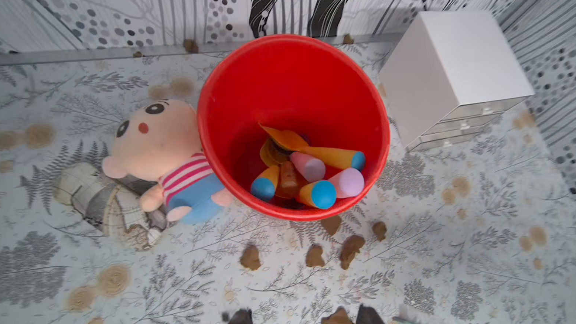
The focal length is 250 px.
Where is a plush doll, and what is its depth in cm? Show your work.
Location: (157, 153)
Endpoints: (136, 112), (185, 222)
Size in pixels = sqrt((185 - 136)**2 + (222 - 112)**2) = 120 px
True size ~ 14.7 cm
Distance = focal length * true size / size in pixels = 250 * 14.7 / 120 = 30.6 cm
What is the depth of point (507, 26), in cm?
67.8
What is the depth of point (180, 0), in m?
0.420
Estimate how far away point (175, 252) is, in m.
0.369
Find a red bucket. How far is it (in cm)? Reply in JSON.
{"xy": [286, 82], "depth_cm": 34.1}
